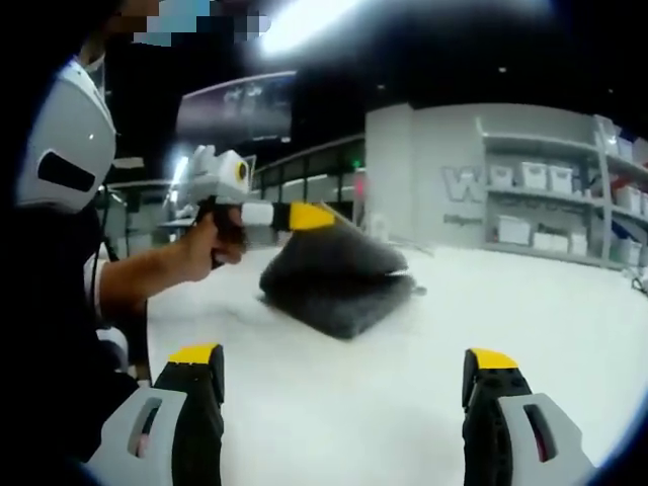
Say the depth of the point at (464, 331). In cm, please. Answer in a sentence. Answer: Measured from the camera, the point at (464, 331) is 21.9 cm away.
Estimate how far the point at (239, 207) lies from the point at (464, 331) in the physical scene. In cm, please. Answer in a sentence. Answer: Between the point at (464, 331) and the point at (239, 207), the distance is 29.5 cm.
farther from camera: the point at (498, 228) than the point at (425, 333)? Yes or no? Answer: Yes.
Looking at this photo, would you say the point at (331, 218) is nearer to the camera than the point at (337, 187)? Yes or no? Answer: Yes.
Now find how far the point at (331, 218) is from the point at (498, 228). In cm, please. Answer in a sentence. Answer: The actual distance between the point at (498, 228) and the point at (331, 218) is close to 237.0 cm.
